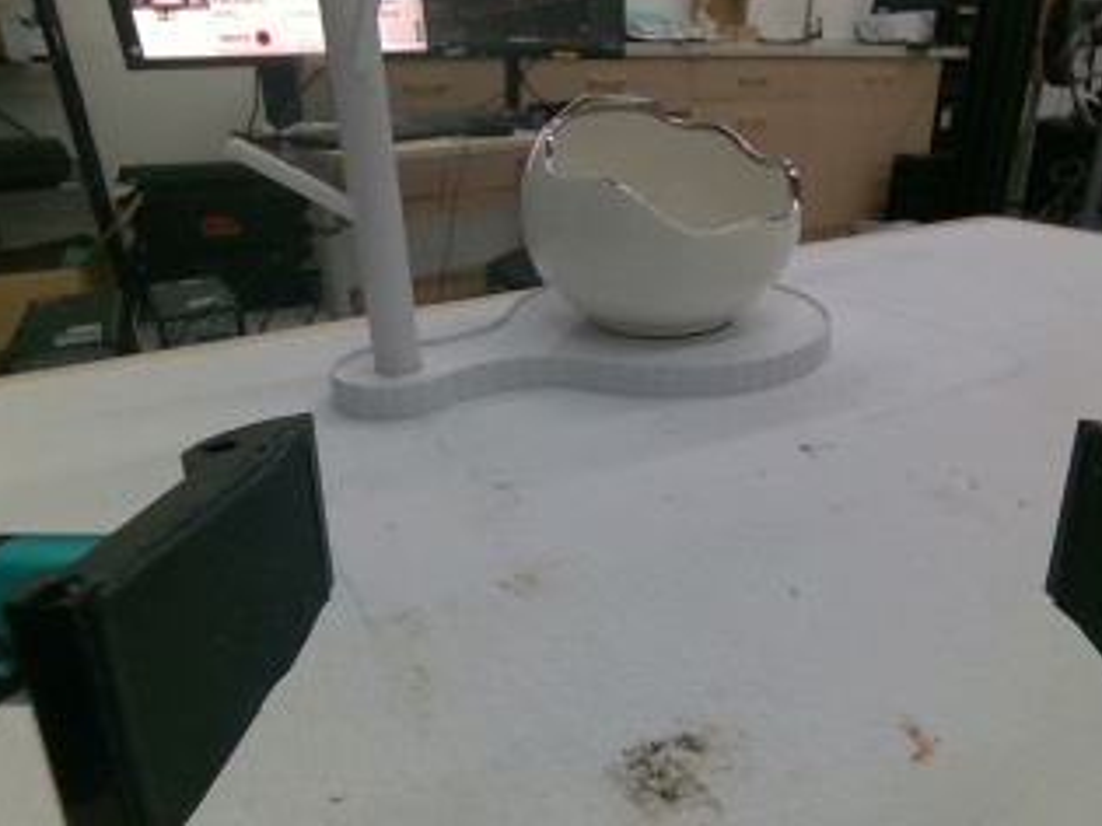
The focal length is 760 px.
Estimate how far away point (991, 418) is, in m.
0.31
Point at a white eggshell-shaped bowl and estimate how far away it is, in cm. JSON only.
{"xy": [690, 257], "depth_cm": 32.4}
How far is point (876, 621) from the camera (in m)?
0.20
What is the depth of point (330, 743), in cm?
16.4
